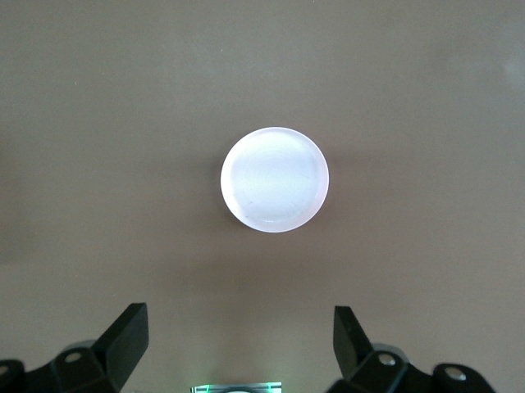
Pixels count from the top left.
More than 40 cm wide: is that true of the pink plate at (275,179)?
no
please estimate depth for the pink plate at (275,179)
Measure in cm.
55.9 cm
